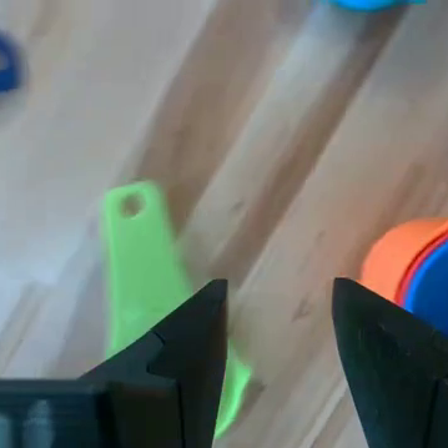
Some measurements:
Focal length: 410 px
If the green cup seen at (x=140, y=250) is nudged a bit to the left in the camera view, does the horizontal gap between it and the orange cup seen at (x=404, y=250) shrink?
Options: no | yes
no
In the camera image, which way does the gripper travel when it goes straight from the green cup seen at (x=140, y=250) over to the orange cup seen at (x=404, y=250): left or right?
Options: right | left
right
